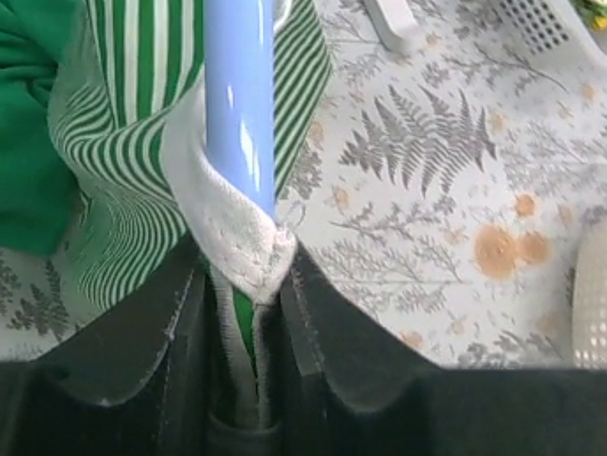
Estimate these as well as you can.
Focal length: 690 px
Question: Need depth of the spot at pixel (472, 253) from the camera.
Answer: ~62 centimetres.

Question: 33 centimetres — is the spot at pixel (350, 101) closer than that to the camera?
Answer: No.

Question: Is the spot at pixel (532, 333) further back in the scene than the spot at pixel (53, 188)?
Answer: Yes.

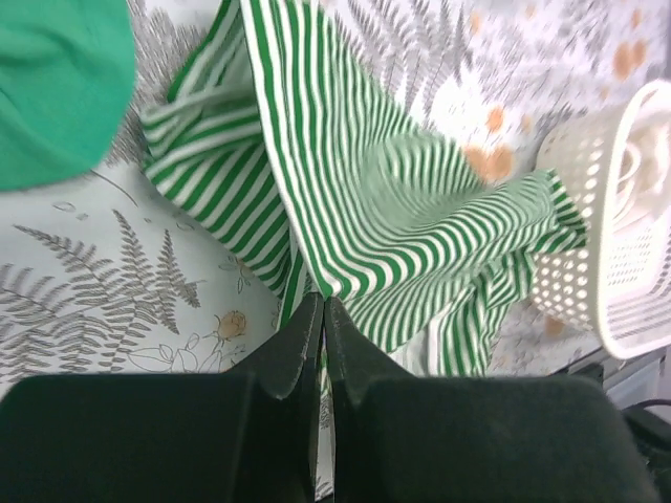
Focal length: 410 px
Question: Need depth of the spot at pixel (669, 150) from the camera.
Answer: ~35 centimetres.

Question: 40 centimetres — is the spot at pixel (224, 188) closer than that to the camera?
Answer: Yes.

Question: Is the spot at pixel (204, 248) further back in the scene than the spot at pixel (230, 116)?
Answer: Yes.

